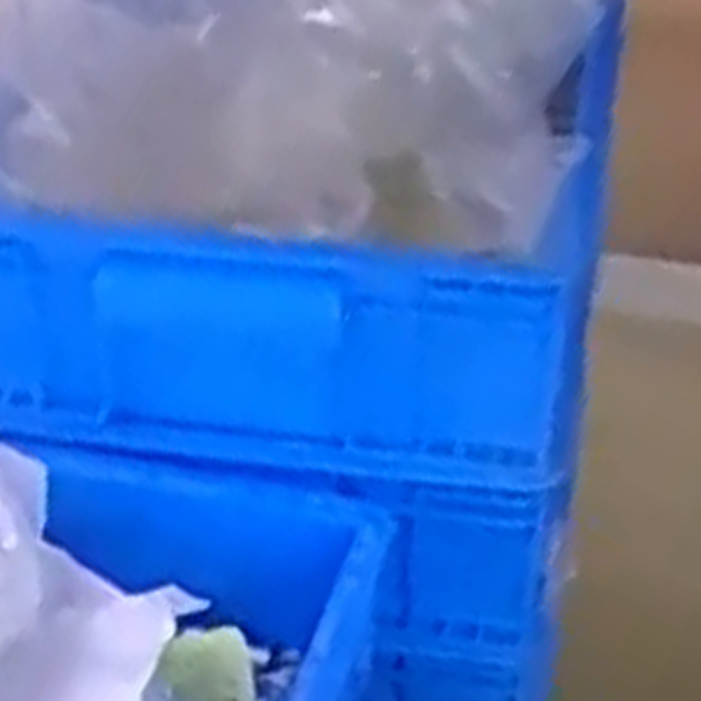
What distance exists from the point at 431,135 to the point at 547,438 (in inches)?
5.89

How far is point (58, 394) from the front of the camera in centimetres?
78.7

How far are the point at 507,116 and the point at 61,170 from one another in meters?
0.215

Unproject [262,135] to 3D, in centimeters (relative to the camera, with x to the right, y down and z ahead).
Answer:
(-4.2, -10.2, 86.3)

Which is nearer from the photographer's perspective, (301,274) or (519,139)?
(301,274)

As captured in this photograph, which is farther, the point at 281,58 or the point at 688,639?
the point at 688,639

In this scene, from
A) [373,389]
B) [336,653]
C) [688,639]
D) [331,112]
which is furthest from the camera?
[688,639]

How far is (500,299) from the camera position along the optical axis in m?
0.744

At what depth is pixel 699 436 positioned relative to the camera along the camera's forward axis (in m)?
1.234

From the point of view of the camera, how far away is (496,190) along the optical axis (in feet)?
2.581

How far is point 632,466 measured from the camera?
48.26 inches

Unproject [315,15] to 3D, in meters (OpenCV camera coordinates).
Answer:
(-0.017, -0.161, 0.879)

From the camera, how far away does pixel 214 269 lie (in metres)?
0.747

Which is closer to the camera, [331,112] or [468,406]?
[468,406]

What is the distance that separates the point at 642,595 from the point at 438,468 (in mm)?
500

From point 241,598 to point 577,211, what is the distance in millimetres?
218

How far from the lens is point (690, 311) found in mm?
1283

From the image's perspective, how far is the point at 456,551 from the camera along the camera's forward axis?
815 millimetres

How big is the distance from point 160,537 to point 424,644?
14.1 cm

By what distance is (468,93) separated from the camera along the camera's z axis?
86.9 centimetres

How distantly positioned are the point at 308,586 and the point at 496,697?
13.3 cm

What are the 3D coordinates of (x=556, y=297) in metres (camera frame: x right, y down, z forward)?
(0.082, -0.021, 0.740)

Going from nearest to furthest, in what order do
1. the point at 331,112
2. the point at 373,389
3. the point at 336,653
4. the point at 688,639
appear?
the point at 336,653 < the point at 373,389 < the point at 331,112 < the point at 688,639
